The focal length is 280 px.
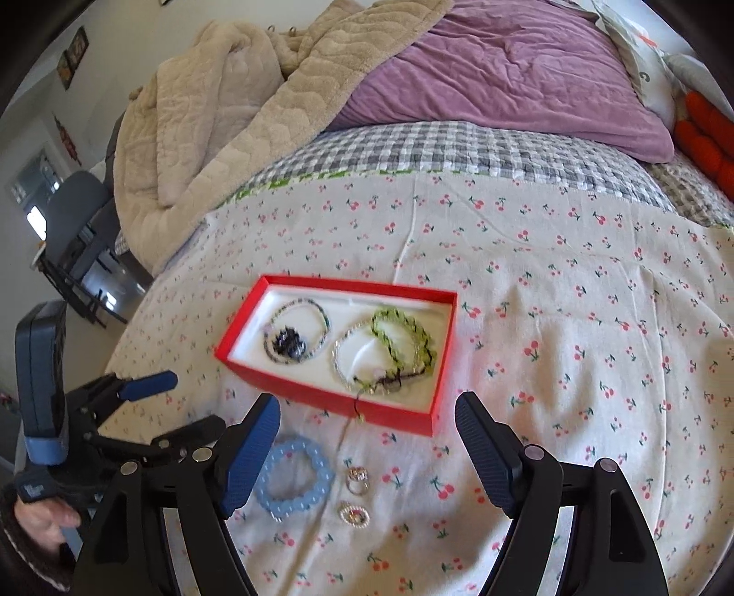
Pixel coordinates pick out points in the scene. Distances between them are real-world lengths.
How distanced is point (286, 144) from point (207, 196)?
0.630ft

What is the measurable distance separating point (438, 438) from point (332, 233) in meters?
0.266

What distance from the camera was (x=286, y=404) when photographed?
0.757 ft

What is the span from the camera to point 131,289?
188.4 cm

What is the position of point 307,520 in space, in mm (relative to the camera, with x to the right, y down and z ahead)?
(-46, 150, 173)

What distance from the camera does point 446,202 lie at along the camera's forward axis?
11.91 inches

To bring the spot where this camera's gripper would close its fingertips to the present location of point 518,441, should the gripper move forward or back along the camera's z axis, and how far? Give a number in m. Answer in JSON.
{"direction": "back", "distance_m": 0.055}

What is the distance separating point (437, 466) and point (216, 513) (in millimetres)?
162

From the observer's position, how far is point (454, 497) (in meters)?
0.158

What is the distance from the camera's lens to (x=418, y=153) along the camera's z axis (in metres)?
0.339

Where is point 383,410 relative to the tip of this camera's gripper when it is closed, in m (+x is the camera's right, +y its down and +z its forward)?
(0.008, 0.017, 0.037)

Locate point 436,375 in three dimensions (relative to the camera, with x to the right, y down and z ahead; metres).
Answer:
(0.044, 0.034, 0.175)

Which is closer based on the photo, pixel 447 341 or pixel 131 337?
pixel 447 341

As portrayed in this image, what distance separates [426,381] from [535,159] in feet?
1.125

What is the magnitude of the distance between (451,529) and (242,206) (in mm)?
518

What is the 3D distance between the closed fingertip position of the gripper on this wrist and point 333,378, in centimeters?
7.5

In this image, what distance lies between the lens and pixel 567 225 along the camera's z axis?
251mm

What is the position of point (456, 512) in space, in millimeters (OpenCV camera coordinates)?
(59, 127, 152)

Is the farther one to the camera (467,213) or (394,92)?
(394,92)

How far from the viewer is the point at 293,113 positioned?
0.465 m

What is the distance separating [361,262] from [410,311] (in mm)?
106

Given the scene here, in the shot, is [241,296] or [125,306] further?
[125,306]

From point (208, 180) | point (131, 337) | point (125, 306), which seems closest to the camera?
point (131, 337)

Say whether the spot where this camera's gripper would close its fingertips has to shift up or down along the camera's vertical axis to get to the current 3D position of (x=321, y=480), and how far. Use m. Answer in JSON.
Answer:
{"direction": "down", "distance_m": 0.083}

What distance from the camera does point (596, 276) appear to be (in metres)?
0.205

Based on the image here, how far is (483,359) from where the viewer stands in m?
0.214

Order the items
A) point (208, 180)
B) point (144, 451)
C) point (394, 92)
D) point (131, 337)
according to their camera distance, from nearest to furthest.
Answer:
1. point (144, 451)
2. point (131, 337)
3. point (394, 92)
4. point (208, 180)
